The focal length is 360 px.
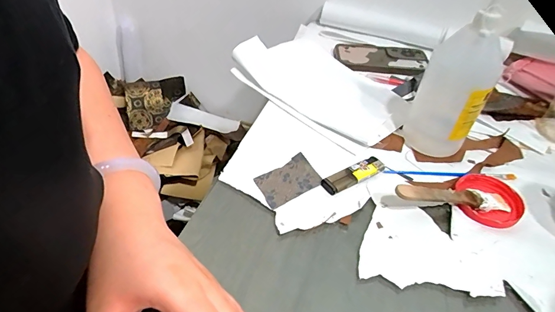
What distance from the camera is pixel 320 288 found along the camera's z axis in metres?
0.319

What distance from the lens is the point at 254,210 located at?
0.382 m

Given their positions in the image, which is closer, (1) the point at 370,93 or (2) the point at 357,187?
(2) the point at 357,187

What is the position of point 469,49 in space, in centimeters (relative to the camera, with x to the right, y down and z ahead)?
(20.7, -11.5, 39.5)

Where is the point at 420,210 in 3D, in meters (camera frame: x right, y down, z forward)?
(0.153, 0.058, 0.391)

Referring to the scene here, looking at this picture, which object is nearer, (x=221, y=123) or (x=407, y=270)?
(x=407, y=270)

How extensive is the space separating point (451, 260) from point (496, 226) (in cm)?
7.6

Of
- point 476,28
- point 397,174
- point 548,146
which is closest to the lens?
point 476,28

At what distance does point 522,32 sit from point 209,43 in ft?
2.318

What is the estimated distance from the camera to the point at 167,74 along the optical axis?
1047 millimetres

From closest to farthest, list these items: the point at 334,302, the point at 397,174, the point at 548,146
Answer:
1. the point at 334,302
2. the point at 397,174
3. the point at 548,146

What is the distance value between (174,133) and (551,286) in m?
0.822

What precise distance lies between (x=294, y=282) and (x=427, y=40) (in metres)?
0.559

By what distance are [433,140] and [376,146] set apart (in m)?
0.069

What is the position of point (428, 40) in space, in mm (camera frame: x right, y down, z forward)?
(284, -217, 686)

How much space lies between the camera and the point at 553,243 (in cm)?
37.9

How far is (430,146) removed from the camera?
45.9cm

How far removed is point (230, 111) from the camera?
3.302 ft

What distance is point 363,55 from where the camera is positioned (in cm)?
63.9

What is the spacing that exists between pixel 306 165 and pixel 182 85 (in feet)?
2.292

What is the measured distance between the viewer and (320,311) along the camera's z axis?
0.997 ft

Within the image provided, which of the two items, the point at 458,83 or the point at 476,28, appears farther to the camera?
the point at 458,83

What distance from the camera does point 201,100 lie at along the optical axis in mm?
1021
